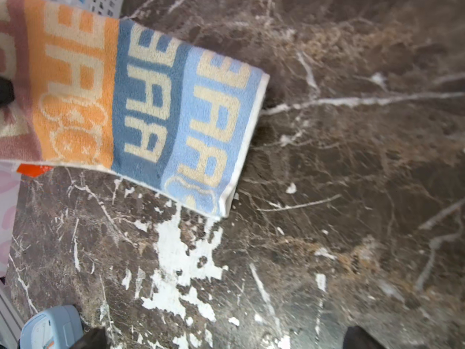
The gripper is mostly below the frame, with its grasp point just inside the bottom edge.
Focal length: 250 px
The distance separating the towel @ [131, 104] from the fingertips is 19 cm.
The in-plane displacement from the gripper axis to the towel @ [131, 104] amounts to 8 cm left and 6 cm up.
